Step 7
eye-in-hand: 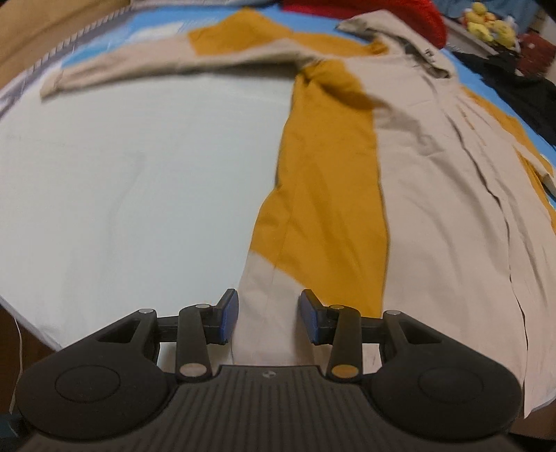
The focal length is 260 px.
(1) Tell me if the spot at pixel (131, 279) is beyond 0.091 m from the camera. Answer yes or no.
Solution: yes
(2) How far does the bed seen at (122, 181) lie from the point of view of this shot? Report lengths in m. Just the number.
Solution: 0.224
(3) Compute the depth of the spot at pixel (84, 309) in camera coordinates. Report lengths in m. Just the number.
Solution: 0.161
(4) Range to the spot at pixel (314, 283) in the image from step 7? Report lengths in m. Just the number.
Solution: 0.184
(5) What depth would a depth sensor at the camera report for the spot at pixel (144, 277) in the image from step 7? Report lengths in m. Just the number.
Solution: 0.182
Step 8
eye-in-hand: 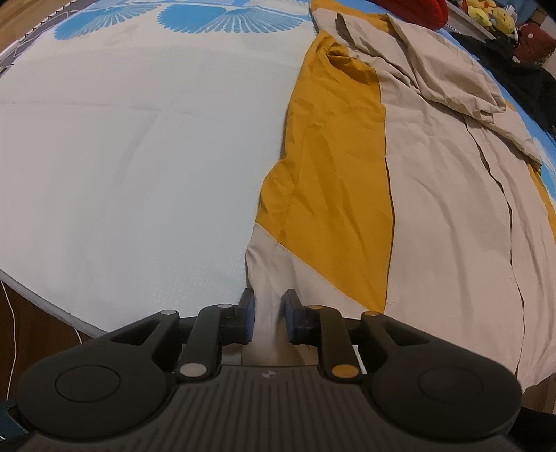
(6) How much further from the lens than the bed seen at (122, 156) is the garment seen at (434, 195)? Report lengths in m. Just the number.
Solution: 0.031
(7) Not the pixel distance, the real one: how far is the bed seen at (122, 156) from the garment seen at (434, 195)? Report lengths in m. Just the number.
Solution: 0.308
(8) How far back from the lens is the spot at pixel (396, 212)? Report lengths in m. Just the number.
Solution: 0.212
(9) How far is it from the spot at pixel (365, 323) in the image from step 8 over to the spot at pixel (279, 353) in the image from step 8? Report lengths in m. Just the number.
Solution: 0.077
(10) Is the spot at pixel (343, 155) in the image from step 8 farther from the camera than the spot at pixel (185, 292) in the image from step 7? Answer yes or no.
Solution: yes
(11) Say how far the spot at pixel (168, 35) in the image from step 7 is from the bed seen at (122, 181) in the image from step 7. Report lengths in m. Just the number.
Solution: 0.460
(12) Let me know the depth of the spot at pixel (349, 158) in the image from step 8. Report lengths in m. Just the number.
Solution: 0.221
